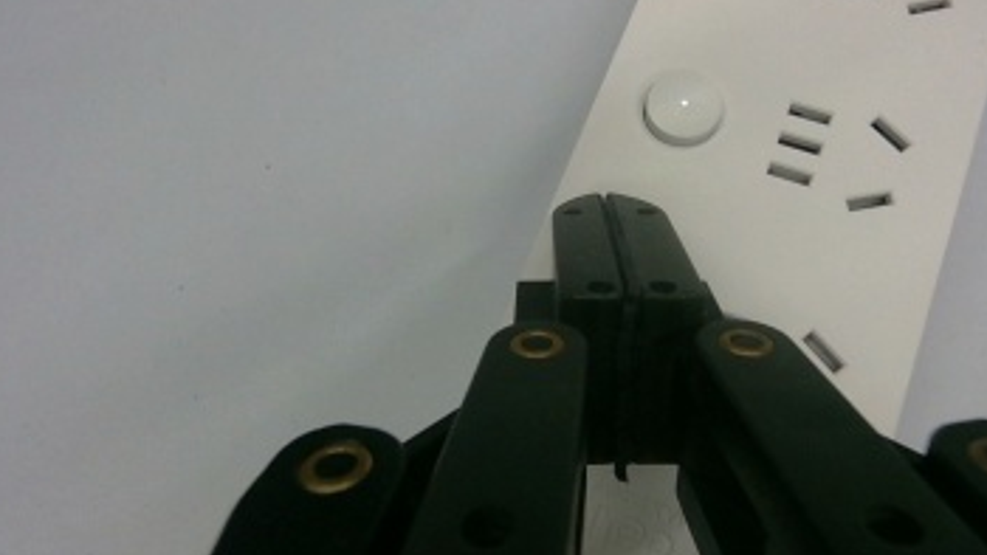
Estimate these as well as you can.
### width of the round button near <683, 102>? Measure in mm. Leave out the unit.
16

